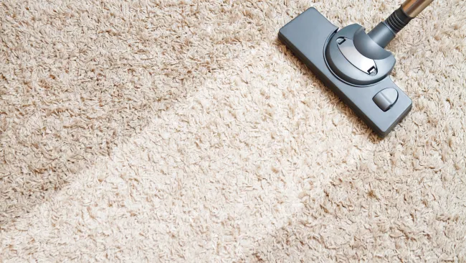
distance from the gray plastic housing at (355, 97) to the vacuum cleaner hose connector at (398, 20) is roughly 16.2 cm
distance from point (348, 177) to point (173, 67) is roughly 40.9 cm
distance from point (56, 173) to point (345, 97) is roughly 57.7 cm
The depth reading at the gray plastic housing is 112.0 cm.
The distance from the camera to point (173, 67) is 117.9 cm.
